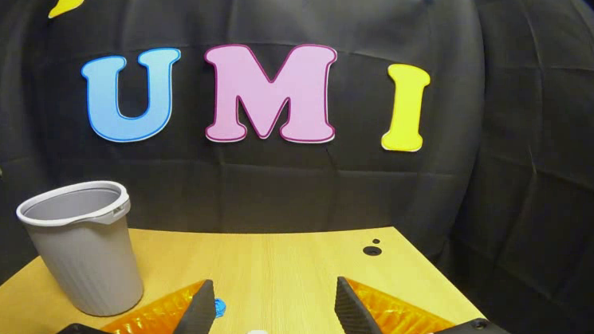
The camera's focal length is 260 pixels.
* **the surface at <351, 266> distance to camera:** 55 cm
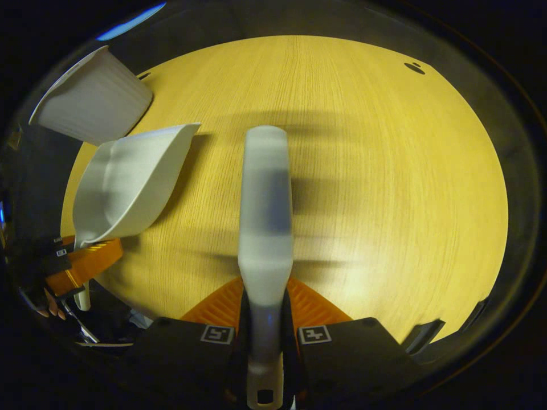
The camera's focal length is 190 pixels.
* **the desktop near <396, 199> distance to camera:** 14 cm
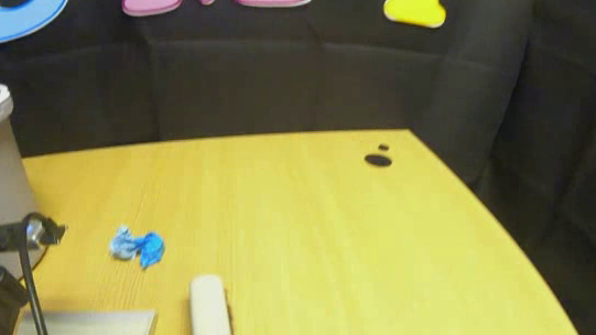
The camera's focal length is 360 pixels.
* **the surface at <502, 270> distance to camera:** 42 cm
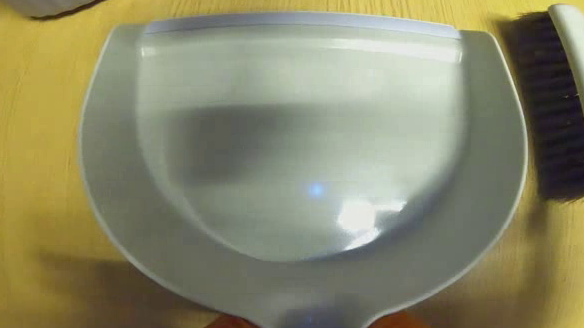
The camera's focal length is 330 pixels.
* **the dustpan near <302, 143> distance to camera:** 14 cm
